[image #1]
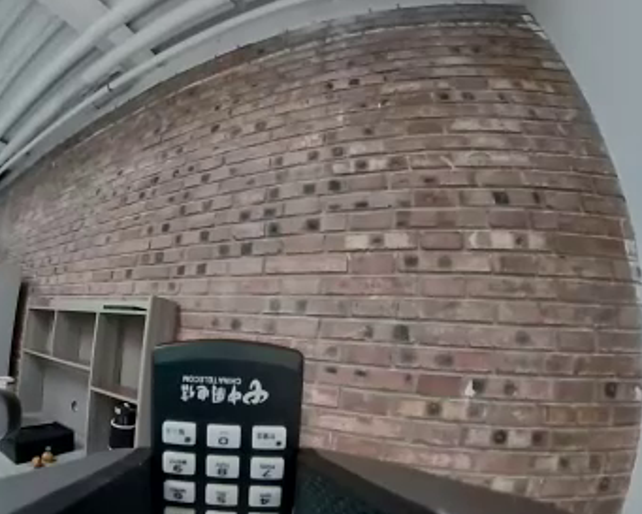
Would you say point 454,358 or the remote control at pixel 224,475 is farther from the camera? point 454,358
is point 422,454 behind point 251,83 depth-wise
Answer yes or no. no
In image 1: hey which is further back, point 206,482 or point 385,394 point 385,394
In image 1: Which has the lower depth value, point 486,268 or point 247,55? point 486,268
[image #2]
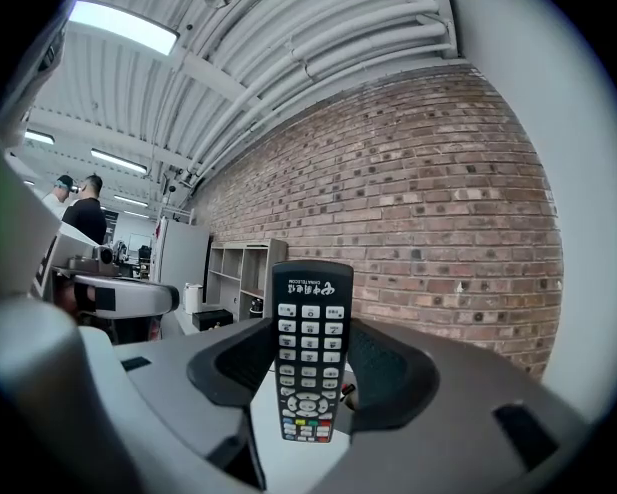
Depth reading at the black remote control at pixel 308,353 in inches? ~3.6 inches
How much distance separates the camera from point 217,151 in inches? ~64.1 inches
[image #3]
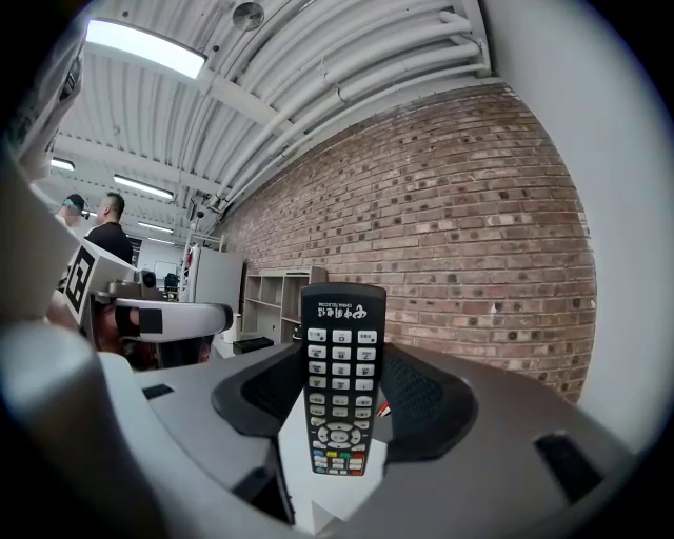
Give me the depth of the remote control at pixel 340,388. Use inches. ~3.5 inches
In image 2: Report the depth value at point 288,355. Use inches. ~3.6 inches
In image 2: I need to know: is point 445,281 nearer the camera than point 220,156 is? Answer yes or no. yes
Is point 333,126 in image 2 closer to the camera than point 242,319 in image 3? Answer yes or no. yes
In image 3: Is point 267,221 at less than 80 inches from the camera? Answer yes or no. yes
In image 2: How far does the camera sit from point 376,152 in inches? ~26.7 inches
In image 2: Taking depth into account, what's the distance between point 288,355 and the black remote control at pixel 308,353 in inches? ~0.6 inches
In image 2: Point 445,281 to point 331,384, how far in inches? ~24.2 inches
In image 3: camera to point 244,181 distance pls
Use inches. ~71.3 inches
